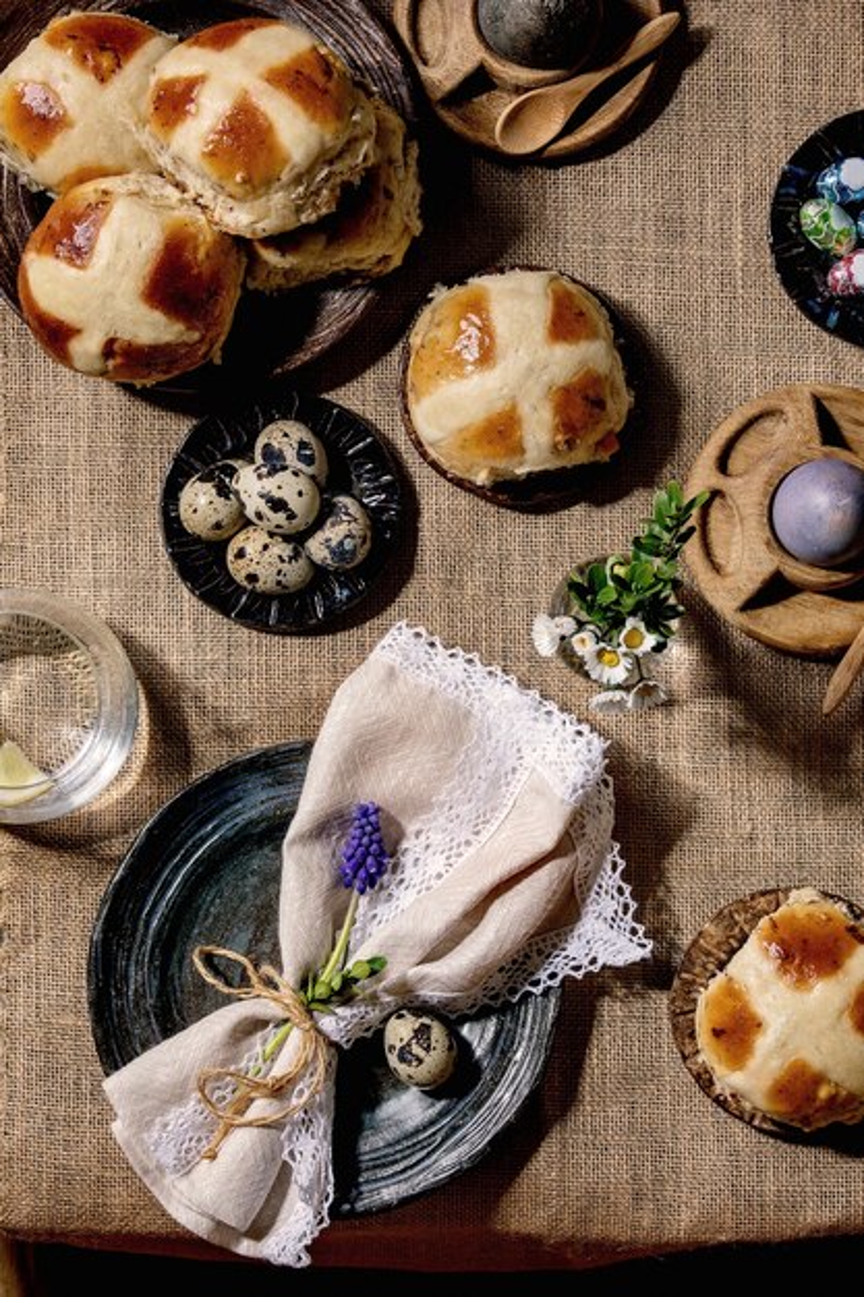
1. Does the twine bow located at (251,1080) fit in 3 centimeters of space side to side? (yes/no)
no
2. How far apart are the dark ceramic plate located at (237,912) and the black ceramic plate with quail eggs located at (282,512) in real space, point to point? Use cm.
approximately 17.4 centimeters
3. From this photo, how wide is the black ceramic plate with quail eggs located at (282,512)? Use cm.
approximately 10.2 centimeters
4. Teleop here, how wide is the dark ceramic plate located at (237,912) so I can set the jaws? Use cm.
approximately 19.7 centimeters
